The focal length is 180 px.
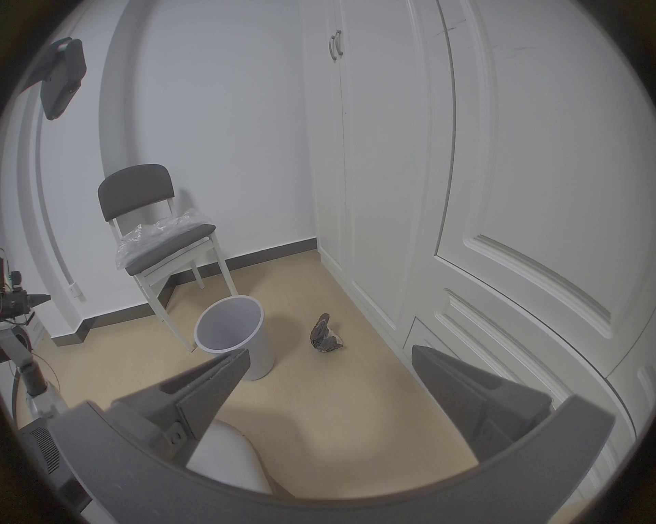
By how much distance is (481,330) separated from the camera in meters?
0.251

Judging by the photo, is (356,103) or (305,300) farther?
(305,300)

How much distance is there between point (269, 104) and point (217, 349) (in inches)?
49.00

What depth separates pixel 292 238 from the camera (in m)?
1.260

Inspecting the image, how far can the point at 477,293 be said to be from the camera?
253 millimetres

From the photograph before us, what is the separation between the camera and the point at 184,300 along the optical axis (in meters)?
0.897

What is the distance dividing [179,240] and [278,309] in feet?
1.760

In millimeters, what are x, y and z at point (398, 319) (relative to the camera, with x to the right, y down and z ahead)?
(219, 175, 508)

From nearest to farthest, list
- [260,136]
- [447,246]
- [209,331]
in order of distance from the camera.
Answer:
1. [447,246]
2. [209,331]
3. [260,136]

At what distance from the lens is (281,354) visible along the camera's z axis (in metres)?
0.625

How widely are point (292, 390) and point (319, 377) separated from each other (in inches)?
3.98

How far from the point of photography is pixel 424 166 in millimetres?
295

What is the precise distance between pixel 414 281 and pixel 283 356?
0.536 metres

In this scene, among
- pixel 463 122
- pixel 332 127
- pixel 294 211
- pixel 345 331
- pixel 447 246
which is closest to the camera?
pixel 463 122

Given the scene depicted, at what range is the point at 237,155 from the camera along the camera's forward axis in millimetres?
860

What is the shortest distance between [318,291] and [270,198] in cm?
66.3

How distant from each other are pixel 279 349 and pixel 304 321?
0.565 ft

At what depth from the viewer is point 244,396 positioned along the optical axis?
0.474m

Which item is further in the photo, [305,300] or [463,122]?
[305,300]

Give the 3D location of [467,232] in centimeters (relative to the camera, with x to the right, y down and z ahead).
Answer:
(24.3, -5.2, 25.6)

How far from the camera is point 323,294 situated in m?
0.922

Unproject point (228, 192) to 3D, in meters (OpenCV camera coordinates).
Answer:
(-0.604, -0.427, 0.940)

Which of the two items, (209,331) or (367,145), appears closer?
(367,145)
